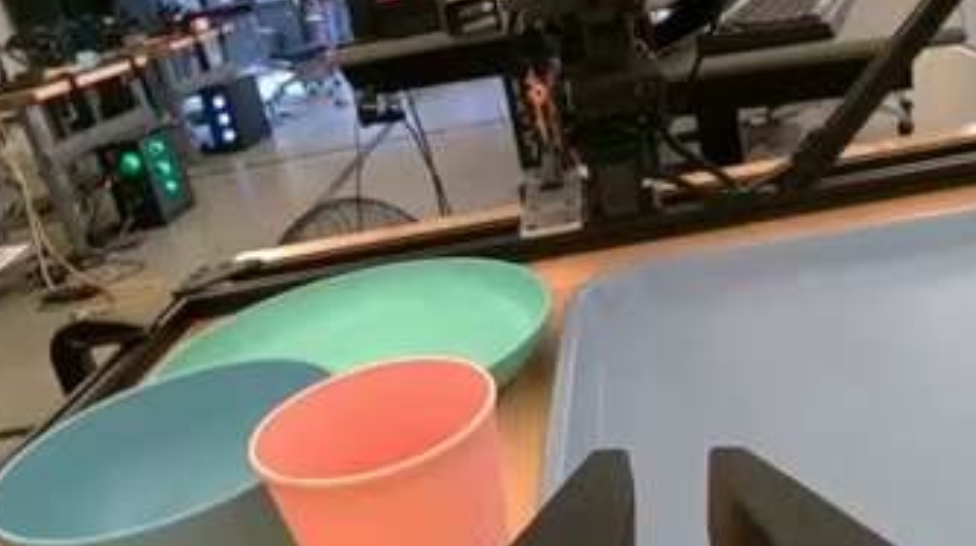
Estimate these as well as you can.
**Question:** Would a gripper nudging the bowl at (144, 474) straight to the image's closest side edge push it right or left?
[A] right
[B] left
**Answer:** [B] left

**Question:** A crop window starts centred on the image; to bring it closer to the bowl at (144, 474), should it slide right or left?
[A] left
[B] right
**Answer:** [A] left

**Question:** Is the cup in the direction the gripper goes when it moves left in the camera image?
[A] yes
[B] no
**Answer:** [A] yes

